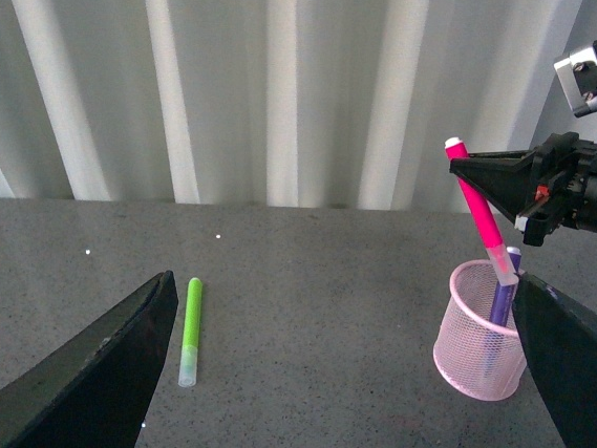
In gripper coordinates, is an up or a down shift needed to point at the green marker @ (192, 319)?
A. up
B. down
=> B. down
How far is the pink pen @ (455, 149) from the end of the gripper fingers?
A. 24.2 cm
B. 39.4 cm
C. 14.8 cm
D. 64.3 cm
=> A. 24.2 cm
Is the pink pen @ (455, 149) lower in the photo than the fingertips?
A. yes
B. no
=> B. no
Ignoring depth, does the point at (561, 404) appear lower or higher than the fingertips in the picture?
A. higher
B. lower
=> B. lower
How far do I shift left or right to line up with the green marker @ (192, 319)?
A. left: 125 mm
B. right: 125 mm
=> A. left: 125 mm
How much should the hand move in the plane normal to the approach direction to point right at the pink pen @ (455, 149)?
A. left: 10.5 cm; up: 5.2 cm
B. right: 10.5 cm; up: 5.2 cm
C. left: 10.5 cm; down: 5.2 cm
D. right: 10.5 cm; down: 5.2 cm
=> D. right: 10.5 cm; down: 5.2 cm
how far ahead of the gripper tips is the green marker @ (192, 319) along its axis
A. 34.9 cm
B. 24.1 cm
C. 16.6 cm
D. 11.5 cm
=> B. 24.1 cm
